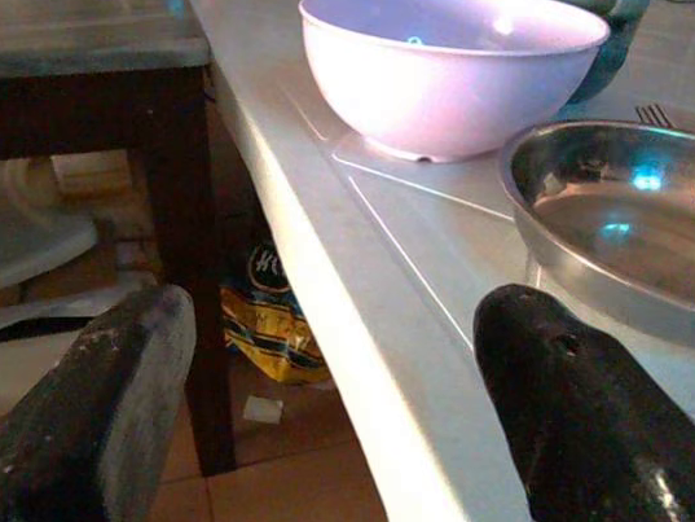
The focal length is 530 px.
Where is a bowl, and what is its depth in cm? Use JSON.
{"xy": [454, 60], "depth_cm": 21.3}
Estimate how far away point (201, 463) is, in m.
0.810
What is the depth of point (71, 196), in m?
0.883
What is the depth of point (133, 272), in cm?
82.6
